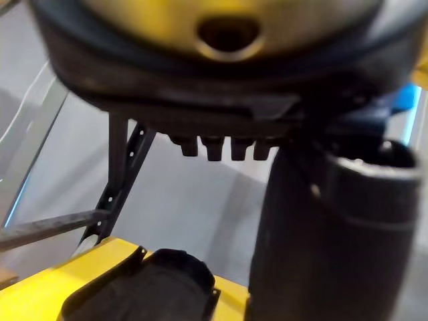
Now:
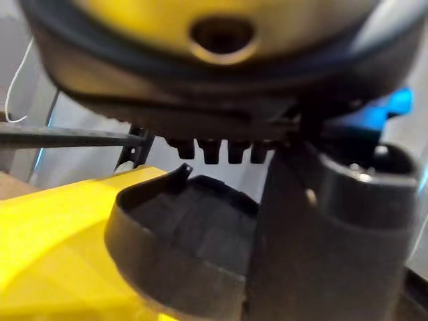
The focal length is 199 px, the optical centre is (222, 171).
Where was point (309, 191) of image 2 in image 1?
on the gripper
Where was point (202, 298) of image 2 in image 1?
out of view
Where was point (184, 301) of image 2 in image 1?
out of view
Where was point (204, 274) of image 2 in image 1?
out of view
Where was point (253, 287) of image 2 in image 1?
on the gripper
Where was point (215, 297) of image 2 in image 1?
out of view
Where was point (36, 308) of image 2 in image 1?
out of view
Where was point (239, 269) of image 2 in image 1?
out of view
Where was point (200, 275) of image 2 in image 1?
out of view
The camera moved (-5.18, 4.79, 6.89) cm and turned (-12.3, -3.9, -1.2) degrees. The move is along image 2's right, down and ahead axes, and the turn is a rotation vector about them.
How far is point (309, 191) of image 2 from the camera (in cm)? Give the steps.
Match in image 1: it moves with the camera, so can't triangulate
Depth ≈ 5.0 cm
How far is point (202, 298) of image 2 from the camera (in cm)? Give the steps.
Match in image 1: out of view, so can't triangulate
Depth ≈ 10.3 cm
